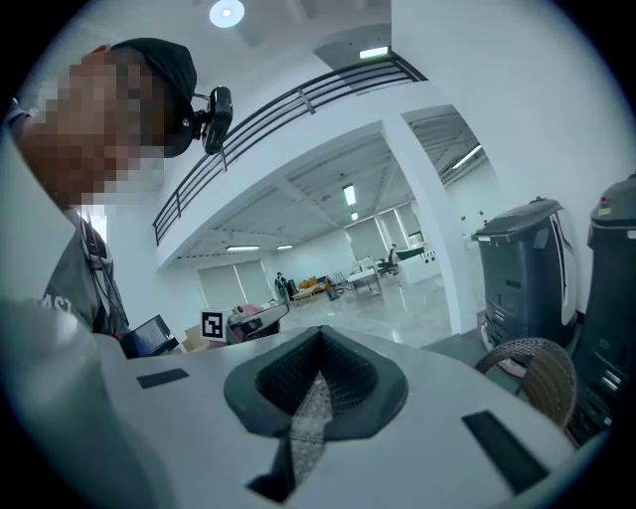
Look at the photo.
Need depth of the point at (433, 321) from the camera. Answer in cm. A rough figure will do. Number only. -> 195
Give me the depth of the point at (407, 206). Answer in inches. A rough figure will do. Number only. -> 206
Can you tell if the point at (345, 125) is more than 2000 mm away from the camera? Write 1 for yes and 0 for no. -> 0
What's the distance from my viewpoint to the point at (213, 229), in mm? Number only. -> 2747
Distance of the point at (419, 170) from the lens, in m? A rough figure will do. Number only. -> 1.13
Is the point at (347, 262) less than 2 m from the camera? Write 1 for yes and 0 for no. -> 0
